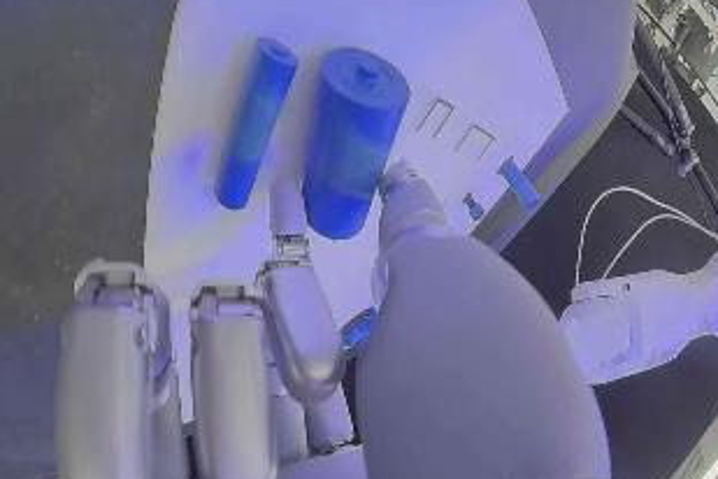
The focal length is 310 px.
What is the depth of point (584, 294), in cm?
36.4
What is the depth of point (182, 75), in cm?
8.2
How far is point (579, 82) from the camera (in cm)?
26.8
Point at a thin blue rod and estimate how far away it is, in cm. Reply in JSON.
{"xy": [254, 122], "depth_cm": 9.1}
